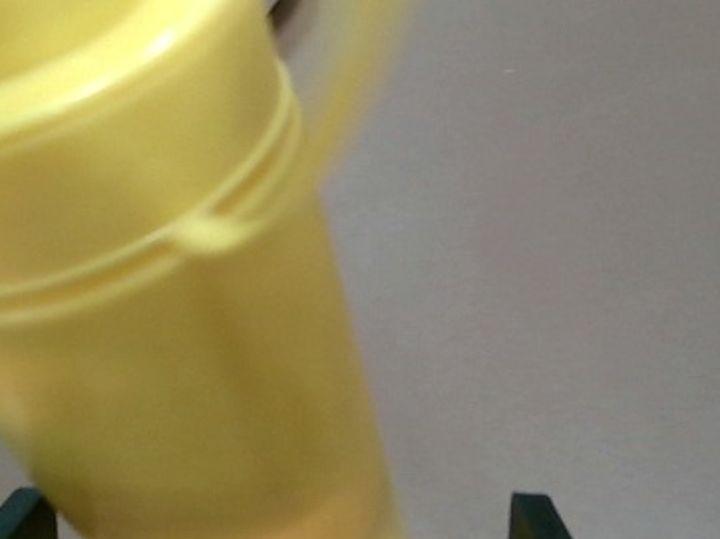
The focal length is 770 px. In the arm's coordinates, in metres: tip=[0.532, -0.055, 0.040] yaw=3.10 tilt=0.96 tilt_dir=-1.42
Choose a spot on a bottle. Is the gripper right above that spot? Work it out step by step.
Bottle: at (38, 86)
Going straight down, the gripper lands at: (290, 510)
Offset right in the image: about 0.012 m, after correcting for the viewing angle (in raw pixels, the point is left of the landing spot)
Offset up in the image: about -0.015 m, after correcting for the viewing angle (in raw pixels, the point is above the landing spot)
Image right, in the arm's axes = (cos(yaw), sin(yaw)) = (cos(3.10), sin(3.10)) = (-0.999, 0.042)
Image up, in the arm's axes = (-sin(yaw), cos(yaw)) = (-0.042, -0.999)
Move = offset right * image right + offset up * image up = 0.012 * (-0.999, 0.042) + (-0.015) * (-0.042, -0.999) = (-0.011, 0.015) m
Goal = tip + move = (0.532, -0.055) + (-0.011, 0.015) = (0.521, -0.040) m
Distance to move = sqrt((-0.011)^2 + 0.015^2) = 0.019 m
Lined up (within 0.02 m)? 0.019 < 0.02, so yes
